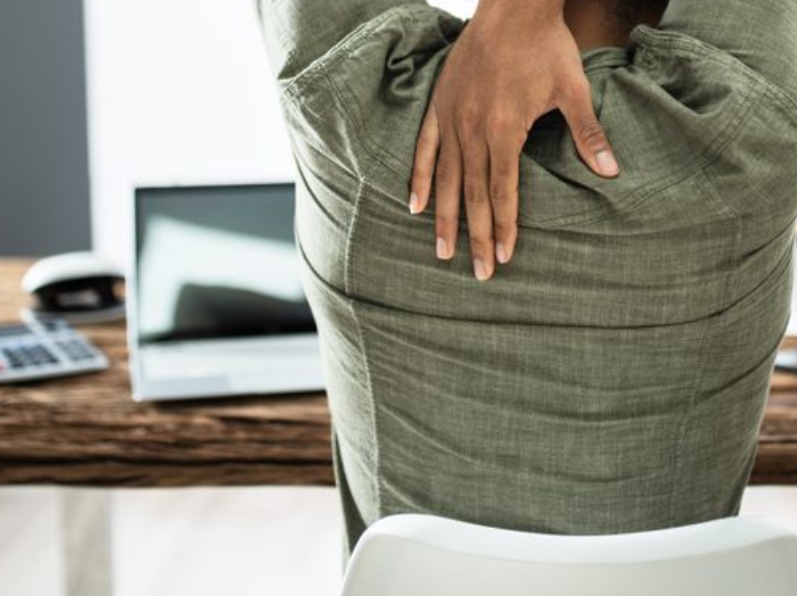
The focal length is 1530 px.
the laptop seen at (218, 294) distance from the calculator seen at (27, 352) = 19 cm.
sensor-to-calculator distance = 152 cm.
